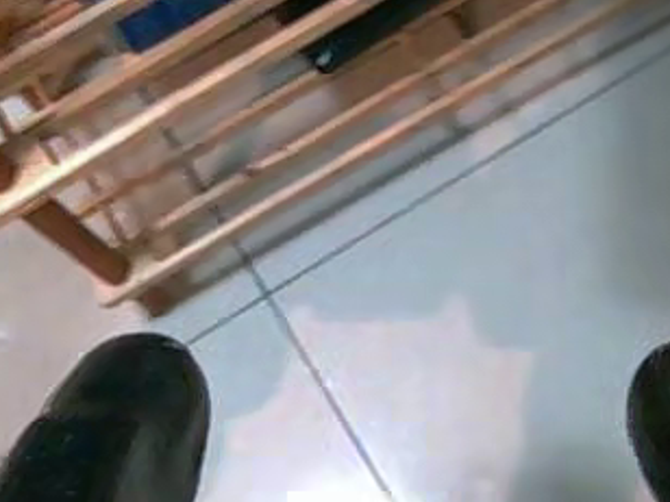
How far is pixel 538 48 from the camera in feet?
2.42

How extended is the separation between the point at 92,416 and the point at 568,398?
627mm

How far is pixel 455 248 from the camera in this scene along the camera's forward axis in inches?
27.93

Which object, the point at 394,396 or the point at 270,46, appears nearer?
the point at 270,46

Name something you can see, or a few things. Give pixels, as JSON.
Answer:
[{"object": "tiled floor", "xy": [575, 231]}]

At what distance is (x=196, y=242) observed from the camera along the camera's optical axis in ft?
2.29

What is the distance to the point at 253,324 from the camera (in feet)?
2.36

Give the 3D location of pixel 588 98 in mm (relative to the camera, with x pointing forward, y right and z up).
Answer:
(730, 208, 124)

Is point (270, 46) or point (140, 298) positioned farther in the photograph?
point (140, 298)

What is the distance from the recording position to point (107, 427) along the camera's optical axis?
0.07 metres

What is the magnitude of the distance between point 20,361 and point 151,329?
0.12 meters

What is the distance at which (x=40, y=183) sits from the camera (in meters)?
0.51

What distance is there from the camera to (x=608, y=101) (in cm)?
72.8

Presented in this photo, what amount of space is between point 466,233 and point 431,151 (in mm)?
76

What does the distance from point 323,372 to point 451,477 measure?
12.9 cm

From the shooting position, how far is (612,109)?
0.73 metres

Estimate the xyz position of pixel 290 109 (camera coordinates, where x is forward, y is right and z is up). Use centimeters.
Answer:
(72.6, -3.5, 11.3)
